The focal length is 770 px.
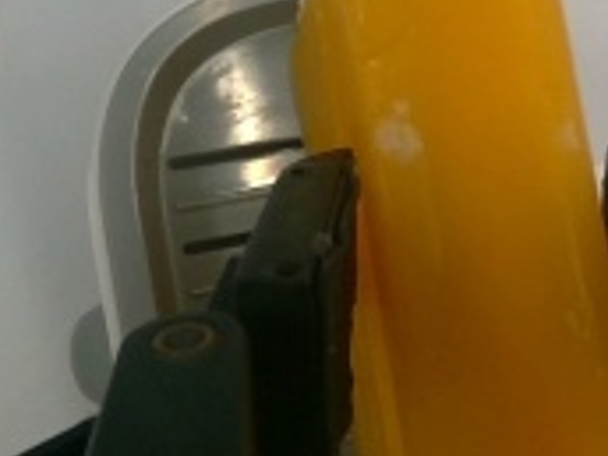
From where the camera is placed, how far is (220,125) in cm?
12.7

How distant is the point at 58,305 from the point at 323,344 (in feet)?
0.422

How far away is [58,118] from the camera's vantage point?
0.191 metres

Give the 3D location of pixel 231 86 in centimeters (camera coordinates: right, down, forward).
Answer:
(-1.1, -2.3, 12.6)

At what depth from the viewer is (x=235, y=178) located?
0.419 ft

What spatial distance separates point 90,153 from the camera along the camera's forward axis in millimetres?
190

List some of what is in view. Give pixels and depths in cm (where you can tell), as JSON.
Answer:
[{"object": "dish", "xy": [182, 125], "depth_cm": 12.8}, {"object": "bar", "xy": [464, 277]}]

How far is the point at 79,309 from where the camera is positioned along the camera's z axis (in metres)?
0.191

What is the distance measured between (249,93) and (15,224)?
0.091 metres

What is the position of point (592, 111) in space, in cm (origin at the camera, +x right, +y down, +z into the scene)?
(6.9, -2.8, 17.6)

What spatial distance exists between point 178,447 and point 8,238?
14.6cm

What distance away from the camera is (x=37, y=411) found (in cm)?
19.2

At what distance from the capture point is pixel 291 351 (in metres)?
0.076

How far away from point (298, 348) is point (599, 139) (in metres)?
0.127

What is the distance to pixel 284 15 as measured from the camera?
0.123 m
